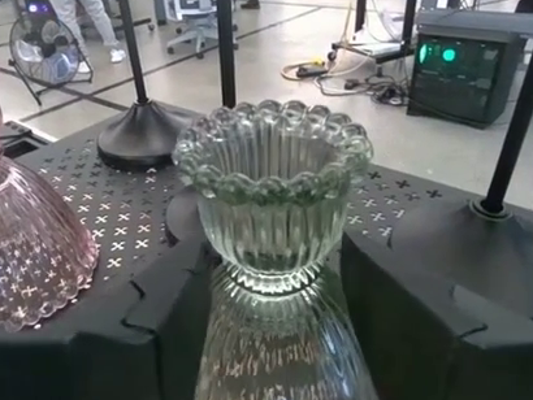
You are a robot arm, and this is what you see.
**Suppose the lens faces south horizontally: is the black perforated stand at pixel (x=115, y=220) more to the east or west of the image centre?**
east

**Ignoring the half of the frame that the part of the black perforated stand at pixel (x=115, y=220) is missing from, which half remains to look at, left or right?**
left

